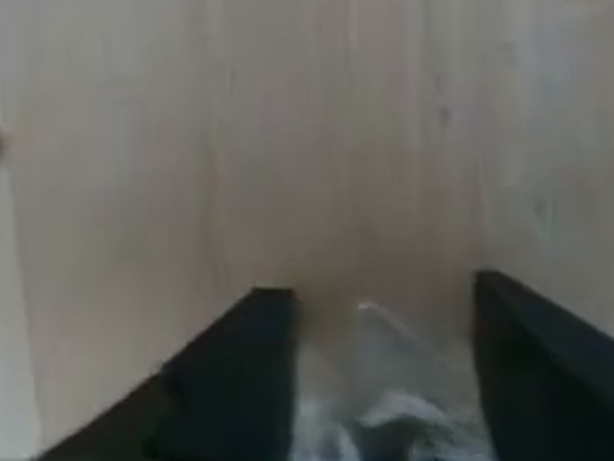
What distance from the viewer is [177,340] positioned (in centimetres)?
10.9

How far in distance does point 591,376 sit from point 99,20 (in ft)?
0.23

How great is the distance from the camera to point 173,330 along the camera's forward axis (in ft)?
0.36

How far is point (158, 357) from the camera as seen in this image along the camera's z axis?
0.361 feet

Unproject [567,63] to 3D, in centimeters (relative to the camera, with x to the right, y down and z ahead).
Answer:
(3.3, -2.1, 9.7)

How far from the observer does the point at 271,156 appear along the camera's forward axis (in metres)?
0.10

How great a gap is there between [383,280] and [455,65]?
3.0 cm

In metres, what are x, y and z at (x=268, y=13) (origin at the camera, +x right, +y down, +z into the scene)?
(-0.005, -0.028, 0.097)

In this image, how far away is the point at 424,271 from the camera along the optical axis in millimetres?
106

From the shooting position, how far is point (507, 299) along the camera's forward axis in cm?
9.6

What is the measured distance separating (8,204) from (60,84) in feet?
0.06

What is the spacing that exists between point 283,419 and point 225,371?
0.060 feet

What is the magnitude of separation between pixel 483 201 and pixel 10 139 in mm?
63

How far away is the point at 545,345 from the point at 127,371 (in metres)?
0.06

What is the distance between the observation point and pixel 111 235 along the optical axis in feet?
0.34

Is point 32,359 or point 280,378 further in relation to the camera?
point 32,359

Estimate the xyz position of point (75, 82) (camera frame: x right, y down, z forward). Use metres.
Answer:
(-0.030, -0.019, 0.099)

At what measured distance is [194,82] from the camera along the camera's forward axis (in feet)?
0.33

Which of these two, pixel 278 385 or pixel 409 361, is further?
pixel 409 361

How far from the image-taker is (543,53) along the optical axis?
97 millimetres

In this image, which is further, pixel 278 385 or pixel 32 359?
pixel 32 359
